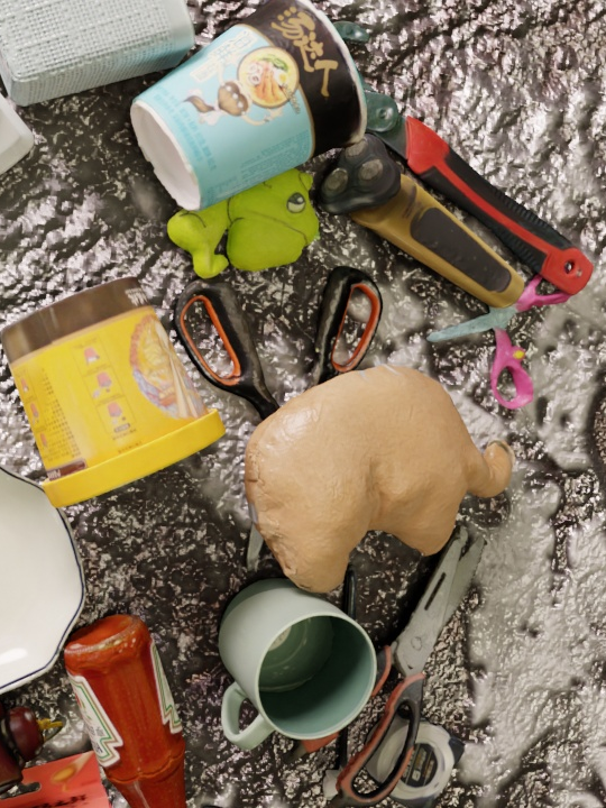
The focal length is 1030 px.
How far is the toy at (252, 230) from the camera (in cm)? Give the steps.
Edges: (167, 236), (312, 181)
True size across the line of sight ≈ 10.6 cm
Apparent size = √((312 - 167)² + (236 - 181)²) = 155 px
Distance = focal length · true size / apparent size = 1030 · 10.6 / 155 = 70.4 cm
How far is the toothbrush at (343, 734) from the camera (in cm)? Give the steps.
Edges: (350, 564), (332, 800)
True size across the line of sight ≈ 17.6 cm
Apparent size = √((350 - 332)² + (800 - 564)²) = 237 px
Distance = focal length · true size / apparent size = 1030 · 17.6 / 237 = 76.5 cm
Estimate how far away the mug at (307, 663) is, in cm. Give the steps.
Edges: (288, 579), (289, 738)
True size across the line of sight ≈ 10.8 cm
Apparent size = √((289 - 288)² + (738 - 579)²) = 159 px
Distance = focal length · true size / apparent size = 1030 · 10.8 / 159 = 70.0 cm
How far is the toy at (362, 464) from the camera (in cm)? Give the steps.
Edges: (285, 575), (502, 442)
True size across the line of sight ≈ 17.7 cm
Apparent size = √((502 - 285)² + (575 - 442)²) = 255 px
Distance = focal length · true size / apparent size = 1030 · 17.7 / 255 = 71.5 cm
